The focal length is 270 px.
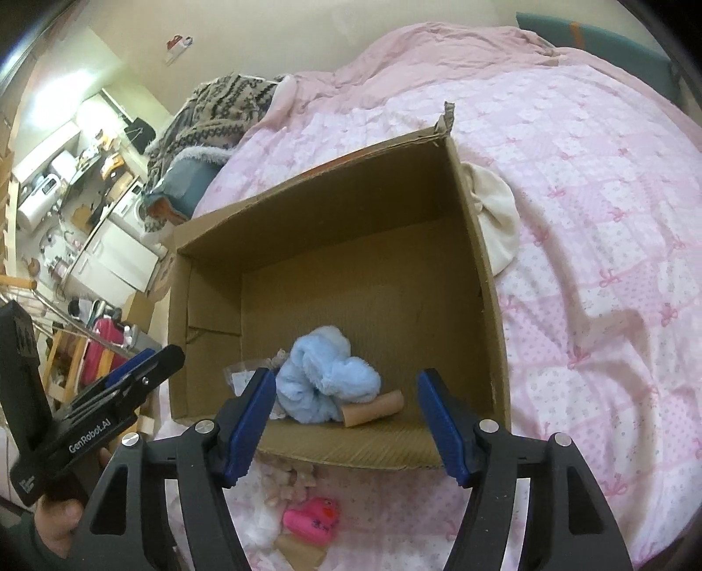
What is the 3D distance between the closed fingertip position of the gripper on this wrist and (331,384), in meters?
0.066

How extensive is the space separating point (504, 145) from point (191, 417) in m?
0.531

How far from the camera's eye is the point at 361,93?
770mm

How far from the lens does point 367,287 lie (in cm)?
25.1

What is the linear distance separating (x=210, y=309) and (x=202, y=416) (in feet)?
0.398

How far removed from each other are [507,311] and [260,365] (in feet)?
0.836

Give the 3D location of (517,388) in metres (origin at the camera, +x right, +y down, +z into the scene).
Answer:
(0.134, 0.067, 0.177)

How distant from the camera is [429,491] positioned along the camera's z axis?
0.530 feet

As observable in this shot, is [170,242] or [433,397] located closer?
[433,397]

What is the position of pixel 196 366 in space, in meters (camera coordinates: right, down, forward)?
(-0.163, 0.067, 0.251)

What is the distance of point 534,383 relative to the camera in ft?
0.573

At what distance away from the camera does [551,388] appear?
0.542 ft

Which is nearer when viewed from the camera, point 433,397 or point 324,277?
point 433,397

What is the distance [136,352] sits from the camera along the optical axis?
48.72 inches

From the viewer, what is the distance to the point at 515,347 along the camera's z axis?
196mm

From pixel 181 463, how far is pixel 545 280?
11.32 inches

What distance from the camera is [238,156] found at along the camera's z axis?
597mm

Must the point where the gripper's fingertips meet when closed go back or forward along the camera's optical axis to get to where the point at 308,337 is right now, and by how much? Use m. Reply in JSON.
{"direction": "forward", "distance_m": 0.078}

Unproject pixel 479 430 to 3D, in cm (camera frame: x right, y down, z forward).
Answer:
(4.2, 4.0, 7.2)

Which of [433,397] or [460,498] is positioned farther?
[460,498]

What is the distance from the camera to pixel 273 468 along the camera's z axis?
200 millimetres

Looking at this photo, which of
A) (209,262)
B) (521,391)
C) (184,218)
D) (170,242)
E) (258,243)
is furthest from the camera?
(170,242)

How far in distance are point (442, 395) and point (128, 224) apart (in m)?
3.030

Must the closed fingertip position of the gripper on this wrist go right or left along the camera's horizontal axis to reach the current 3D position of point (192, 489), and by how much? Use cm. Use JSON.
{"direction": "left", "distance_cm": 4.1}

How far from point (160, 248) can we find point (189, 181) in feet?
8.023

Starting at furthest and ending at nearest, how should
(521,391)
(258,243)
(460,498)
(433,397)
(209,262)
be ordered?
(209,262) → (258,243) → (521,391) → (460,498) → (433,397)

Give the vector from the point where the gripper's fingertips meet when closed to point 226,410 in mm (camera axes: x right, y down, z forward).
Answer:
(-45, 1, -45)
